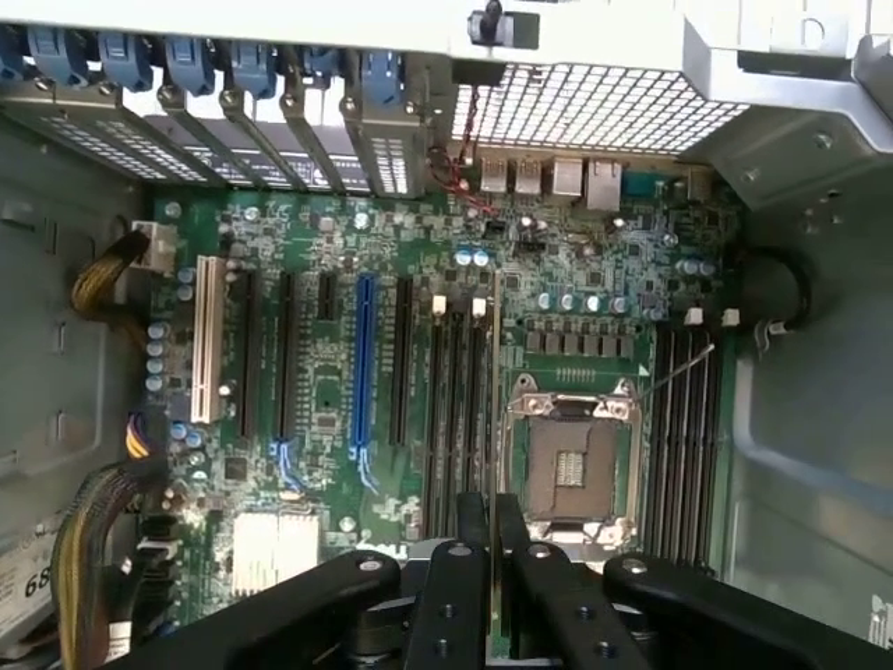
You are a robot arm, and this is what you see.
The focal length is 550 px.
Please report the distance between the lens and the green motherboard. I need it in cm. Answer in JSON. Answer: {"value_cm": 29.7}
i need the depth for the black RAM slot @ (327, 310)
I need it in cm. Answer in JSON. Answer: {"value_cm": 29.0}
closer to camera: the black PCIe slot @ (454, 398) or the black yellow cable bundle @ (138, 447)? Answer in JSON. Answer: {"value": "black yellow cable bundle"}
